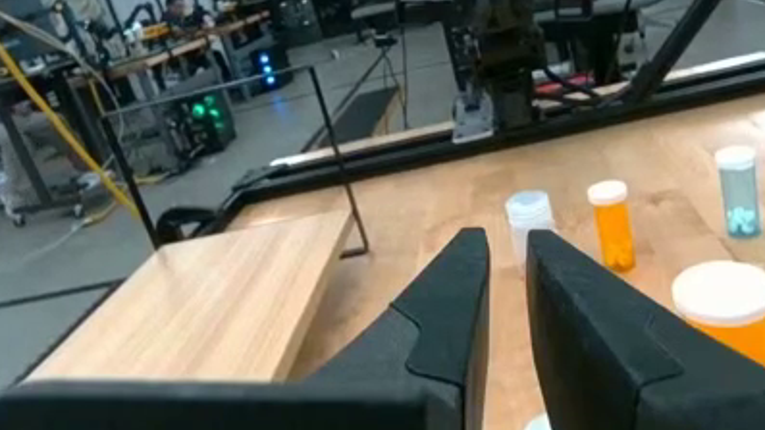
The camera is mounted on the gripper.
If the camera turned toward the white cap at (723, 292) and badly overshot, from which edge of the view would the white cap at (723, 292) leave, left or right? left
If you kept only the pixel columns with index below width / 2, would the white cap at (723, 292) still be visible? no
